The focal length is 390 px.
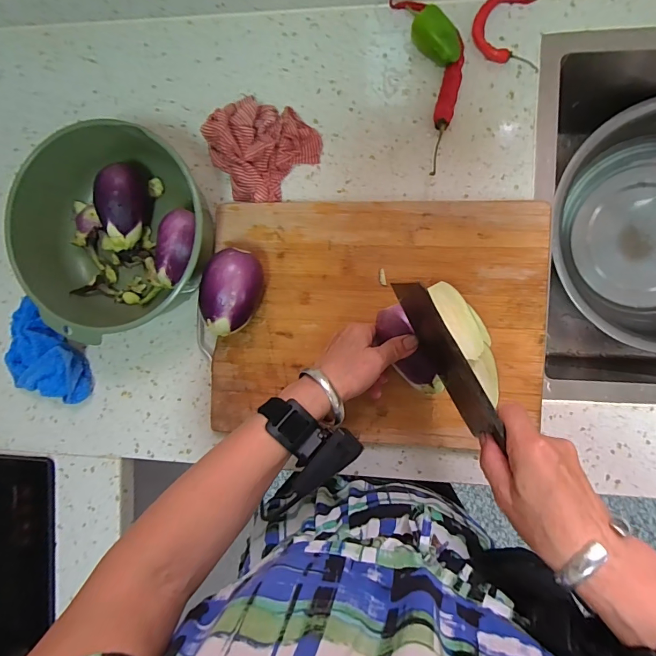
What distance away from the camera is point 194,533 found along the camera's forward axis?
0.298m

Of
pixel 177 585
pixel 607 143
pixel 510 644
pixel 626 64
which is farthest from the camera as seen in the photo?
pixel 626 64

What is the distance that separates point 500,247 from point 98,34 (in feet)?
1.960

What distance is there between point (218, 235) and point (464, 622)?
0.450 m

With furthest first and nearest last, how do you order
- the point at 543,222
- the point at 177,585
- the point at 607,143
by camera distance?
the point at 607,143, the point at 543,222, the point at 177,585

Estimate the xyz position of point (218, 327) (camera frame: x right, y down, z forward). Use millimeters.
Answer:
(-121, -1, 435)

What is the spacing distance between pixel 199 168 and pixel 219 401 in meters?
0.302

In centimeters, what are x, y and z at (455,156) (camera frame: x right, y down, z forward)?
(15.4, -20.6, 46.1)

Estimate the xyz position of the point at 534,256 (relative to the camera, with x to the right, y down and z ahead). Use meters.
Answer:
(0.236, -0.082, 0.435)

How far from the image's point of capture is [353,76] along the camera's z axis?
0.474 meters

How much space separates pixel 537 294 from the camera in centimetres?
43.7

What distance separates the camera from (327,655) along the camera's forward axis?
8.36 inches

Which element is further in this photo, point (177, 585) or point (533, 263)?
point (533, 263)

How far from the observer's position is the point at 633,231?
59.7 cm

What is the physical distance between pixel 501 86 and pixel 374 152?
164 millimetres

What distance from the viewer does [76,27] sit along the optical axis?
0.540 meters

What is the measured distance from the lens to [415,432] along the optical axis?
46.3 centimetres

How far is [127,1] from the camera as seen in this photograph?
1.589 feet

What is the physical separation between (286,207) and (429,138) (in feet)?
0.631

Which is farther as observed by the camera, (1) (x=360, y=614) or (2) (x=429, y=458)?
(2) (x=429, y=458)

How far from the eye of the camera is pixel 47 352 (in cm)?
52.6

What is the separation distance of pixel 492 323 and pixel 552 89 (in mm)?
283
